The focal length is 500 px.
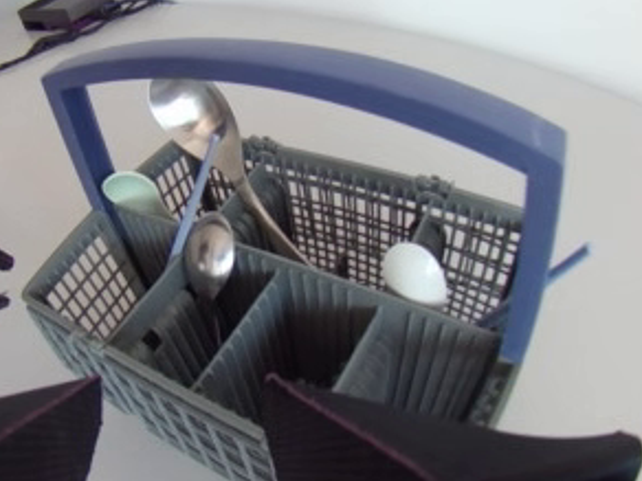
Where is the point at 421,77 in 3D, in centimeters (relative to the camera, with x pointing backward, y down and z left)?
(-13.5, -4.5, -3.0)

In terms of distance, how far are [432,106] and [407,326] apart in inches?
4.05

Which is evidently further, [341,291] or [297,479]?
[341,291]

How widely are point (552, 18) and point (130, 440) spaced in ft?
2.04

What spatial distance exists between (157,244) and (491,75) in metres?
0.46

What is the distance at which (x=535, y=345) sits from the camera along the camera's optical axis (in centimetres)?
31.0

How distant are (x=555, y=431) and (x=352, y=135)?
12.83 inches

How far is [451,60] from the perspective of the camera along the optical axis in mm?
582

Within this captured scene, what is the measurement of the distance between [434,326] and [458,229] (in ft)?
0.23

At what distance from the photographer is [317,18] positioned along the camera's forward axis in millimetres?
708

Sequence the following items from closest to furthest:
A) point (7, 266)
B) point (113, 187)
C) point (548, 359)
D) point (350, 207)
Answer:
point (7, 266) < point (113, 187) < point (350, 207) < point (548, 359)

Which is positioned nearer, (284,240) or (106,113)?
(284,240)

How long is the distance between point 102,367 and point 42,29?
1.00 m

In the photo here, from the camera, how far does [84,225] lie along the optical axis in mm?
248

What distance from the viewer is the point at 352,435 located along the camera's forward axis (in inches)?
3.14

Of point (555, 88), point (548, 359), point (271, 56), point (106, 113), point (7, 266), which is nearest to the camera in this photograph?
point (271, 56)

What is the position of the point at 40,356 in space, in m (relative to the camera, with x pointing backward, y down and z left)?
(-0.326, 0.089, 0.208)

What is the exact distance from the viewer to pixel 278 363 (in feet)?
0.77

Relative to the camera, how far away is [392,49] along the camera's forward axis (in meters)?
0.61

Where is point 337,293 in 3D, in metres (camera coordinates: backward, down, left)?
(-0.216, 0.022, -0.007)

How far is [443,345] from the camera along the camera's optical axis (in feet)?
0.65

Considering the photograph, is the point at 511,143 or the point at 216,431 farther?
the point at 216,431

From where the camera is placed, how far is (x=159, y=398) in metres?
0.20
